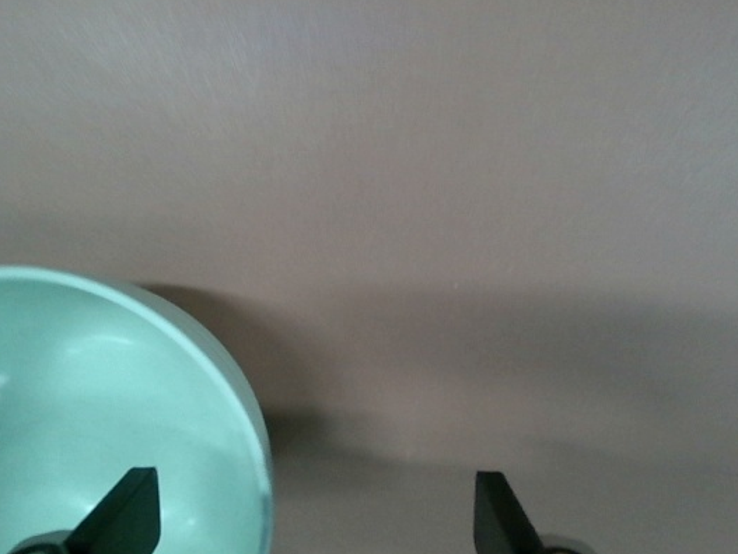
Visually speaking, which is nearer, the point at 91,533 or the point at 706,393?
the point at 91,533

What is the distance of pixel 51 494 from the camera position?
0.200m

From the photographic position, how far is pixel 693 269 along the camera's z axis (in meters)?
0.191

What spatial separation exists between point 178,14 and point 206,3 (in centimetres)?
1.0

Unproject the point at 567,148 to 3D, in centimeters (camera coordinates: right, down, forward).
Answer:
(6.8, -4.4, 18.7)

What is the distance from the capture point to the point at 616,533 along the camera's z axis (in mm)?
208

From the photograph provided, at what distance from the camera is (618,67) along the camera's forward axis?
0.597ft

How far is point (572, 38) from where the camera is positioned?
7.13 inches

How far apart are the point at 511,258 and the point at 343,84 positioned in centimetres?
8.4

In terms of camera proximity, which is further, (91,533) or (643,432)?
(643,432)

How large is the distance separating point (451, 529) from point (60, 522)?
15.0cm

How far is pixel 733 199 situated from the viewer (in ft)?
0.615

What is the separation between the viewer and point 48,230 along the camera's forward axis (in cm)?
19.7

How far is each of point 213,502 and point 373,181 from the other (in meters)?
0.132

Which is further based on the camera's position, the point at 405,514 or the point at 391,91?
the point at 405,514

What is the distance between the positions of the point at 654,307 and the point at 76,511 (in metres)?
0.229

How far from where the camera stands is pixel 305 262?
196 millimetres

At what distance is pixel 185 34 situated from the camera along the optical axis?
185 mm

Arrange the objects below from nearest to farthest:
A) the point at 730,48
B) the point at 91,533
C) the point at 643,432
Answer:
the point at 91,533 → the point at 730,48 → the point at 643,432

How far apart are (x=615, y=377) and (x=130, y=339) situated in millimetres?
178

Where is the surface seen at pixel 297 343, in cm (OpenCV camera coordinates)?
(-2.7, 2.5, 20.0)

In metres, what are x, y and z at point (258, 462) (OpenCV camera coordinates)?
(-0.033, 0.055, 0.158)

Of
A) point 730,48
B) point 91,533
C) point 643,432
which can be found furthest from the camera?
point 643,432
